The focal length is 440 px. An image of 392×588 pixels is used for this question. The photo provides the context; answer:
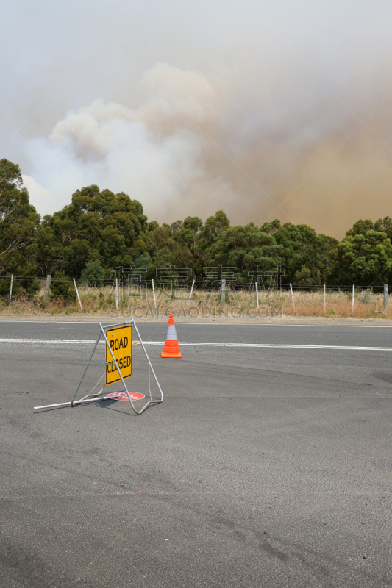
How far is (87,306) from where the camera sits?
22.6m

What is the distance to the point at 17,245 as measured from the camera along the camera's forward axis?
3300cm

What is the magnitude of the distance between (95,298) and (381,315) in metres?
15.0

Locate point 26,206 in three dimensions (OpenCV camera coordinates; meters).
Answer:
(-13.00, -6.67, 33.47)

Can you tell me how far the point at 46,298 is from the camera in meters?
22.2

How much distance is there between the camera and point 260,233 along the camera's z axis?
44.2 meters

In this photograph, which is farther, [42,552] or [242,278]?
[242,278]

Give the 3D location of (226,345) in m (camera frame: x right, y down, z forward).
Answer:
(0.81, 1.36, 11.46)

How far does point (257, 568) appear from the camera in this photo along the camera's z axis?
104 inches

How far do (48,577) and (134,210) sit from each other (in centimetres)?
4274

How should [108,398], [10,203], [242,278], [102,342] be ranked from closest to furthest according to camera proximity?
[108,398], [102,342], [10,203], [242,278]

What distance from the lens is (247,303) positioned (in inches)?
992

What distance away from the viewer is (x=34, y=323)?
54.3 feet

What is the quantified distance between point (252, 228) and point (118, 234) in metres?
14.0

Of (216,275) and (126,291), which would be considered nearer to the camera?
(126,291)

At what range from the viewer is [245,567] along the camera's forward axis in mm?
2668

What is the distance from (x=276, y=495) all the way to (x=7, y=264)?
31694mm

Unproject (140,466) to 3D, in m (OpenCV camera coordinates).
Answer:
(-0.51, 1.61, 4.08)

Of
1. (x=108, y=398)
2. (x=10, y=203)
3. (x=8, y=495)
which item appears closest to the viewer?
(x=8, y=495)

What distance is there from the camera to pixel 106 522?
10.2 feet

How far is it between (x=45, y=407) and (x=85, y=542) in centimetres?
329

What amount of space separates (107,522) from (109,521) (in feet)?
0.07

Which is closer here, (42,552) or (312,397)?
(42,552)
